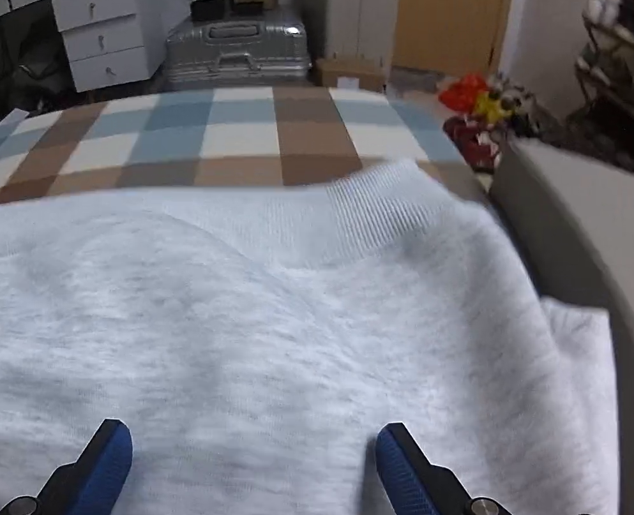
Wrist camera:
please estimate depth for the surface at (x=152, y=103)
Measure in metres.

About 0.429 m

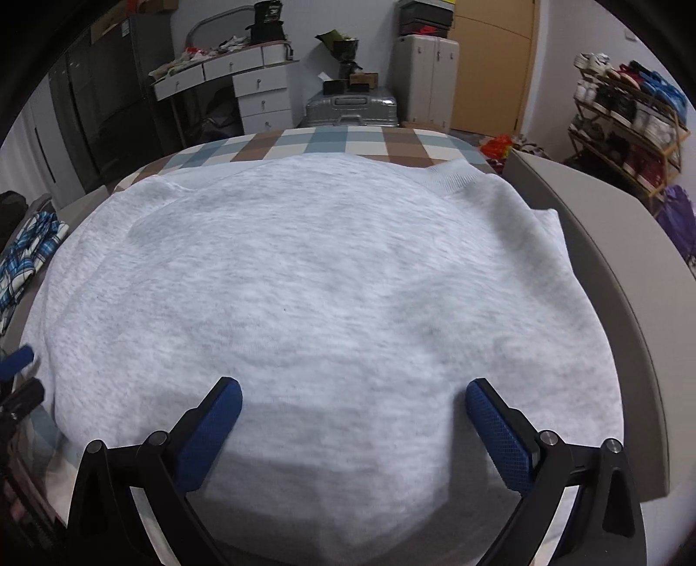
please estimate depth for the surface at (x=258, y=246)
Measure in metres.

About 0.165 m

